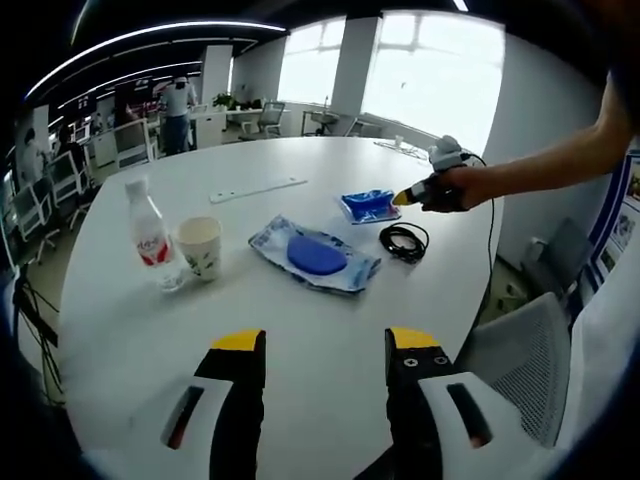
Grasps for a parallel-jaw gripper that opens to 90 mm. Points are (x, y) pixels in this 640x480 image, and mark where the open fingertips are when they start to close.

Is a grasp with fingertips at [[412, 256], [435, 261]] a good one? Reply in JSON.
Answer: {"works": false, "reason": "finger_hits_object"}

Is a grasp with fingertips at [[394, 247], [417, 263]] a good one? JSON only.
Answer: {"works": false, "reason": "finger_hits_object"}

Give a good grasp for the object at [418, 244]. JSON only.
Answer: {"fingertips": [[410, 241], [431, 246]]}

